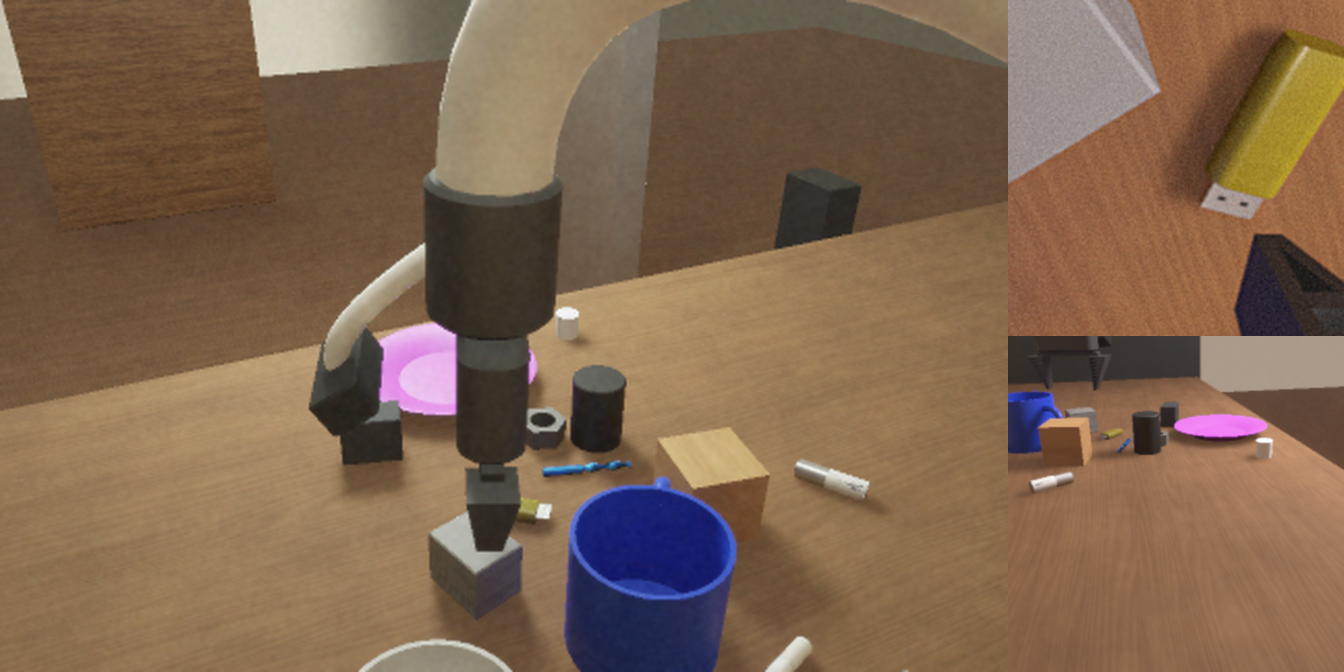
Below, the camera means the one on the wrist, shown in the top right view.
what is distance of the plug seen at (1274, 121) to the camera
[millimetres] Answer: 164 mm.
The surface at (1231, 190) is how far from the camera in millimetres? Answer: 175 mm.
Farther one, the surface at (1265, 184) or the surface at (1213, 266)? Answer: The surface at (1213, 266).
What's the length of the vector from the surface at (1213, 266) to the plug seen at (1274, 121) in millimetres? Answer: 57 mm.
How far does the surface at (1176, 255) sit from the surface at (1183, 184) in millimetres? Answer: 25 mm.
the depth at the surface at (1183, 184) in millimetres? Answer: 184 mm.
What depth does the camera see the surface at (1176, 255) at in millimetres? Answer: 199 mm.
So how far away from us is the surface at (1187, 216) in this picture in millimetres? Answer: 191 mm.
